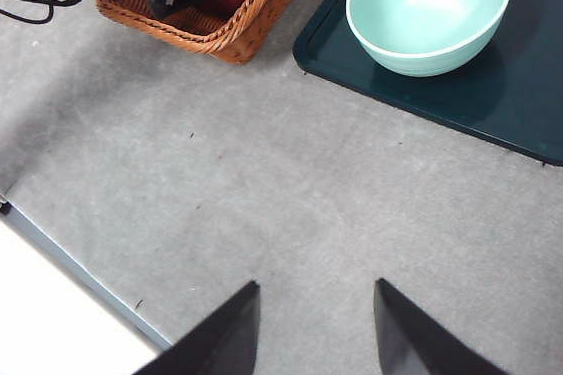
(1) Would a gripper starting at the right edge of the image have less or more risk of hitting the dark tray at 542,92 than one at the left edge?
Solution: more
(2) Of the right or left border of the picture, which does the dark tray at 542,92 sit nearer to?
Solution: right
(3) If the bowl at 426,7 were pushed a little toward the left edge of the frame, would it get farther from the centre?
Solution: no
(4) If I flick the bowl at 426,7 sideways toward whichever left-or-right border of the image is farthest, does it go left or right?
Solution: left
